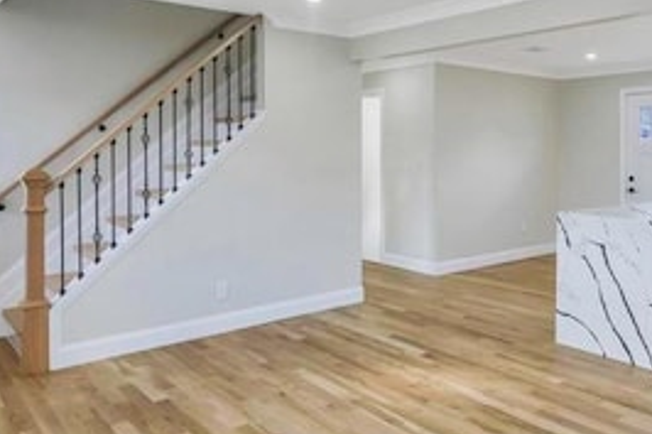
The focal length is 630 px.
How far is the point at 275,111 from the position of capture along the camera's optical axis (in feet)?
18.1

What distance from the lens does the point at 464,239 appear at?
7562 millimetres

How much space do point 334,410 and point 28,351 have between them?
2.16 metres

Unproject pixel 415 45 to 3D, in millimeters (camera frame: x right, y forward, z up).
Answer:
(764, 5063, 1429)

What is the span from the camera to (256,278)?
5.58 m

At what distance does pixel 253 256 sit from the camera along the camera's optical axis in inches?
219

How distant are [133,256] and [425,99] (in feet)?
12.3

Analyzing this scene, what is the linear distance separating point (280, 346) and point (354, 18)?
2771 millimetres

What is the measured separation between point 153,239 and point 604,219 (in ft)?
10.9

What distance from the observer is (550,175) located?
8.46 metres

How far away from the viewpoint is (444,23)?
15.4 ft

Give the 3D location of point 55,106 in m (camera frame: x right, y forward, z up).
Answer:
(-2.14, 5.62, 0.94)

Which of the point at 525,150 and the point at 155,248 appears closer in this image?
the point at 155,248

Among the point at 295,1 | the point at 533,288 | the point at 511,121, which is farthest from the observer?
the point at 511,121

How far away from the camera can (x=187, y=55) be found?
6.13m

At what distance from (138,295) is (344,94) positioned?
7.87 ft

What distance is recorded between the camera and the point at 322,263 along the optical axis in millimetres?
5941

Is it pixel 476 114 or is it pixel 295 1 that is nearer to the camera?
pixel 295 1

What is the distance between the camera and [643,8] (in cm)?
329

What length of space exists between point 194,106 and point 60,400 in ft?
9.78

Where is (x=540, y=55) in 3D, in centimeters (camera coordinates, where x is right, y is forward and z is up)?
(248, 679, 186)

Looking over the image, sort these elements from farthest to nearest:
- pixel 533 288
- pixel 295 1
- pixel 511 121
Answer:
pixel 511 121
pixel 533 288
pixel 295 1
